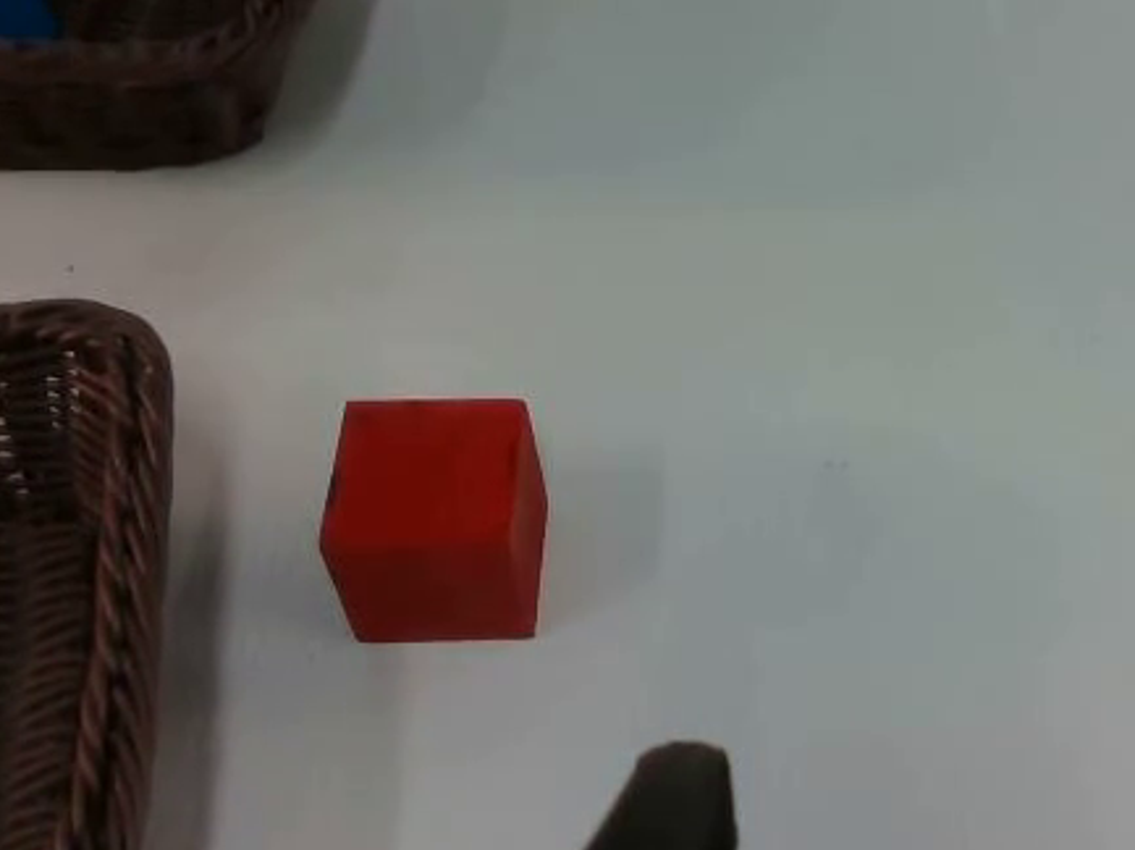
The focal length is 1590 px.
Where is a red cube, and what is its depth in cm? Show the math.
Location: (431, 541)
Endpoints: (433, 402), (433, 638)
Size in the image = 638 - 402 = 236 px
Actual size: about 6.5 cm
Depth = focal length * actual size / size in the image = 1590 * 6.5 / 236 = 43.8 cm
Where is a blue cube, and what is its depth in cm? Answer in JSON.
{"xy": [11, 3], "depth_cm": 56.4}
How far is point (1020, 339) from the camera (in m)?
0.512
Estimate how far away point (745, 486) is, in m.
0.475
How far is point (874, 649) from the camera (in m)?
0.438
